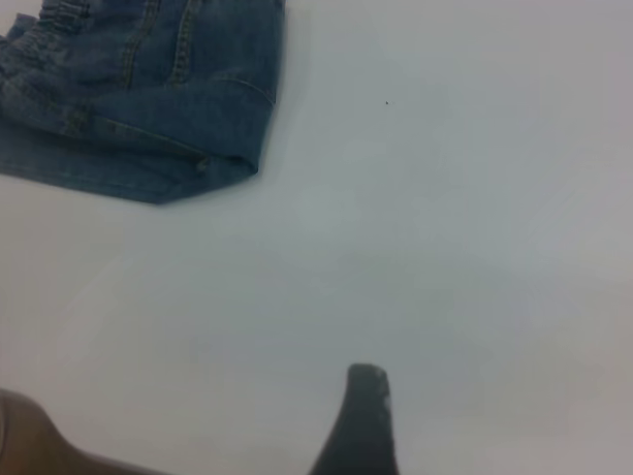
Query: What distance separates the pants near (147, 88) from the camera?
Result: 537 mm
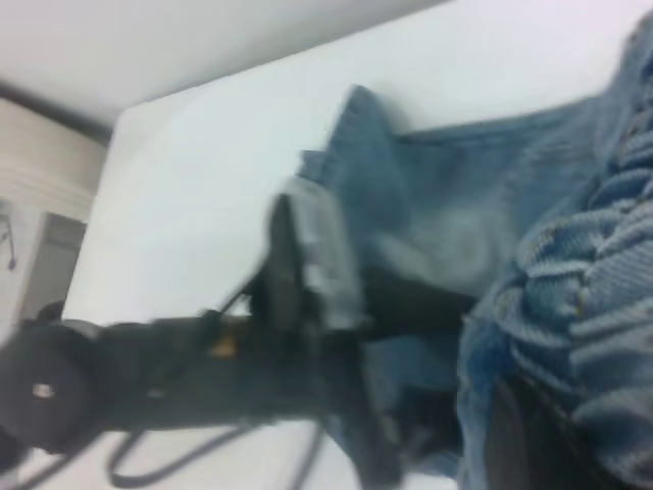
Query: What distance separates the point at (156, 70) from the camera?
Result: 859 mm
